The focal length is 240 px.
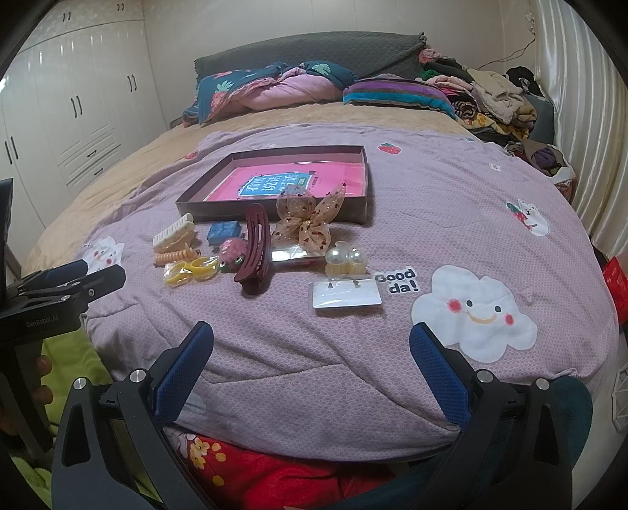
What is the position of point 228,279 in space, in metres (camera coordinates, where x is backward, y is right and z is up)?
(-0.265, -0.096, -0.025)

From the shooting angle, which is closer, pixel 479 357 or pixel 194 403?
pixel 479 357

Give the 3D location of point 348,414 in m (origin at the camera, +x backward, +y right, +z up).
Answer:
(-0.182, 0.033, -0.140)

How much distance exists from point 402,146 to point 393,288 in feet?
1.499

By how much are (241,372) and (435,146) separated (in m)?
0.665

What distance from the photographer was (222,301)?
0.241m

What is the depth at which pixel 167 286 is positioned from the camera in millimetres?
262

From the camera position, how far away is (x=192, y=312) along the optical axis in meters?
0.232

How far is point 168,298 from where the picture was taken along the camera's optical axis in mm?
245

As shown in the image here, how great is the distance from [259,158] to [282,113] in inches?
30.86

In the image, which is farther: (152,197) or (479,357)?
(152,197)

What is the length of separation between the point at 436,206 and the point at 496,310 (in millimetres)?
192

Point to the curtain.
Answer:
(589, 117)

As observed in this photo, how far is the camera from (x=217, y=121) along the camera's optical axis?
1.252 metres

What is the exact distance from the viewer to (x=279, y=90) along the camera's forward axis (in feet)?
3.804

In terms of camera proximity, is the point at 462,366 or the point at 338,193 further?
the point at 338,193

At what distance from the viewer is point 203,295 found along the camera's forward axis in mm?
247

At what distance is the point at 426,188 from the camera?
1.223 ft
